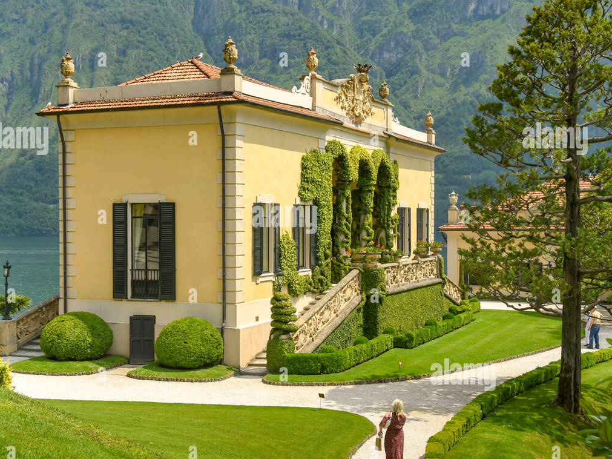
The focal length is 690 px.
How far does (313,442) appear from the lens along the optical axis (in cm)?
1494

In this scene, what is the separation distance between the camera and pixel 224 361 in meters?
22.7

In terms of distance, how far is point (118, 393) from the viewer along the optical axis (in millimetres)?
19396

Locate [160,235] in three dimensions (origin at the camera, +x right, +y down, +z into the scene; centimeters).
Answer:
(-495, 22, 2348)

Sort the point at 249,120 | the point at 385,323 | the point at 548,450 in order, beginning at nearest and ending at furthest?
the point at 548,450 < the point at 249,120 < the point at 385,323

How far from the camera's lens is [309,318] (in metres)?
23.6

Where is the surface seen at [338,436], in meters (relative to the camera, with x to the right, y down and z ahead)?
(0.72, 4.67, 15.60)

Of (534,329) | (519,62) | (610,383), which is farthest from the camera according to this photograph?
(534,329)

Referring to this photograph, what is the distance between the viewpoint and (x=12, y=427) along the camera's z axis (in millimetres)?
9379

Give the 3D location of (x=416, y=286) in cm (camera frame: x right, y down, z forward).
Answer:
(511, 264, 3212)

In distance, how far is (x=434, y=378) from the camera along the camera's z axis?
23002 millimetres

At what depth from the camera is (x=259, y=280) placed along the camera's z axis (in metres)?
24.0

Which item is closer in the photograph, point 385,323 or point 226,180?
point 226,180

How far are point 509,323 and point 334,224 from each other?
39.9 feet

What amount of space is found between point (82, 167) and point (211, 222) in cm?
564

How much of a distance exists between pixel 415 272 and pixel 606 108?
47.2 feet

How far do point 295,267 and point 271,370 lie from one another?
5.09 meters

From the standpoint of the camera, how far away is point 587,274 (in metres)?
19.1

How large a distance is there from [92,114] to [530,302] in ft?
52.2

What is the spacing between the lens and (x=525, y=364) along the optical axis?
26.5 meters

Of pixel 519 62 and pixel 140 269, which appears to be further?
pixel 140 269

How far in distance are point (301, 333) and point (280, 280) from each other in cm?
287

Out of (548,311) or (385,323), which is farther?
(385,323)
